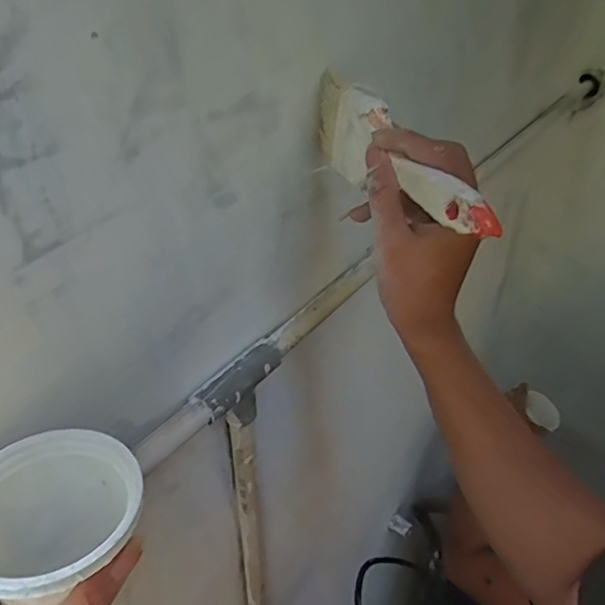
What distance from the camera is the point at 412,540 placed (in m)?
1.383

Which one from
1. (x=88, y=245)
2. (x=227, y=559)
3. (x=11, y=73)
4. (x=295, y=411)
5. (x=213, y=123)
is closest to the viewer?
(x=11, y=73)

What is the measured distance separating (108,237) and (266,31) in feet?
0.565

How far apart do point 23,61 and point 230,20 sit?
133 mm

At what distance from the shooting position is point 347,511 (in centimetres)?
112.3

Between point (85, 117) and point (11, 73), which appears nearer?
point (11, 73)

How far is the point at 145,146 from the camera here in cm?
31.8

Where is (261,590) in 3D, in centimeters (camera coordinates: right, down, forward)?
(-4.9, 35.1, 65.7)

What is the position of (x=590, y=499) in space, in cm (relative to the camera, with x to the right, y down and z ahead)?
(20.6, 14.0, 38.5)

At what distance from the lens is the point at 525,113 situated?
0.904 metres

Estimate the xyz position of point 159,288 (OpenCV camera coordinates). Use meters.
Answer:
(-0.097, -0.009, 0.364)

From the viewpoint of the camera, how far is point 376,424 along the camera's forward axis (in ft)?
3.338

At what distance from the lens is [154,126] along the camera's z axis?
31.8cm

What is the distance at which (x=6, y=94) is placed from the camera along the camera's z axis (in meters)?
0.249

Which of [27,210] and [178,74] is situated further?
[178,74]

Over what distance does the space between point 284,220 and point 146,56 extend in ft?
0.604

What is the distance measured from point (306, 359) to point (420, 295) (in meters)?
0.645

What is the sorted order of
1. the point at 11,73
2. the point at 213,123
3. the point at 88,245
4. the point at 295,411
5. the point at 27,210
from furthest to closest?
1. the point at 295,411
2. the point at 213,123
3. the point at 88,245
4. the point at 27,210
5. the point at 11,73

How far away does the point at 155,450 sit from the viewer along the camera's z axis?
39.7 cm

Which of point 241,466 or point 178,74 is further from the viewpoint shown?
point 241,466

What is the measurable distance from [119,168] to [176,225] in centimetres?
5.8

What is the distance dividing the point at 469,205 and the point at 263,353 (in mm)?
232

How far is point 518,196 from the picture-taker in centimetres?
116.3
